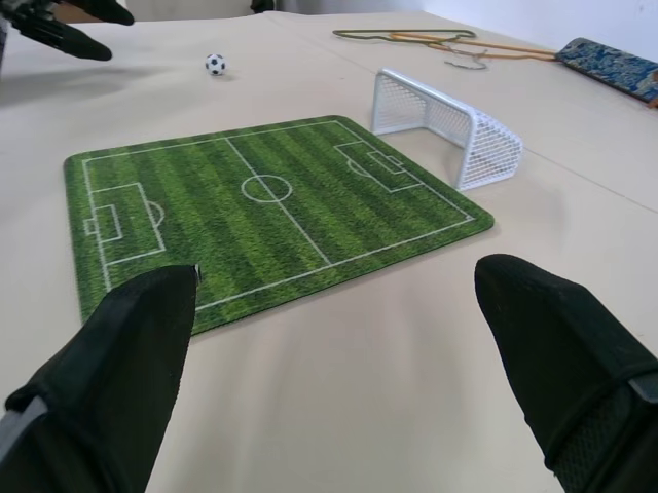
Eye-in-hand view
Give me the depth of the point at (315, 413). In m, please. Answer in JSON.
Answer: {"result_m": 0.147}
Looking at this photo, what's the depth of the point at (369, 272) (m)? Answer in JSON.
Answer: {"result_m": 0.211}
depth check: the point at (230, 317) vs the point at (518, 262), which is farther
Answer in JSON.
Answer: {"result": "point at (230, 317)"}
